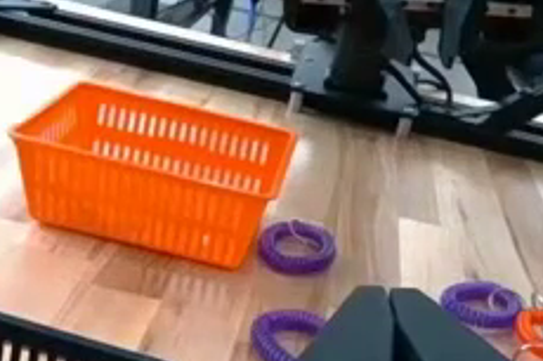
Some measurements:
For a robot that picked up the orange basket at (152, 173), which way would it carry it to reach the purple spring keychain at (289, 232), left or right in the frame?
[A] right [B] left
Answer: [A] right
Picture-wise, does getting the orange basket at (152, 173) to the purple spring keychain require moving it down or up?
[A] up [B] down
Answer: [B] down
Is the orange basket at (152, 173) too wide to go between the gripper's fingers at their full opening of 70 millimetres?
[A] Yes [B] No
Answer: [A] Yes
